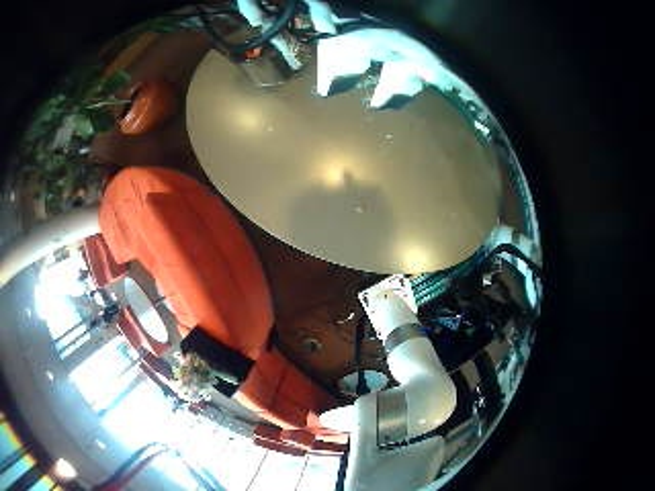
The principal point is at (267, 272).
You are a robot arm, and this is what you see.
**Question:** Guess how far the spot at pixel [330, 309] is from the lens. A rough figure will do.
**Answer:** ~1127 millimetres

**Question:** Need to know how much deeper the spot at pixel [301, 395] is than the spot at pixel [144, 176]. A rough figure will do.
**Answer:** ~443 millimetres

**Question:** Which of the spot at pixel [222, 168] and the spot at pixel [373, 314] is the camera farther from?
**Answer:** the spot at pixel [373, 314]

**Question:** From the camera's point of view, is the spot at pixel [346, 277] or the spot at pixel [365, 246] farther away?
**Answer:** the spot at pixel [346, 277]

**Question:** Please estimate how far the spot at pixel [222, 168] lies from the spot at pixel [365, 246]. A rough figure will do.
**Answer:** ~332 millimetres

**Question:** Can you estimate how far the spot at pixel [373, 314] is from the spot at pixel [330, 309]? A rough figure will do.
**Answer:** ~838 millimetres

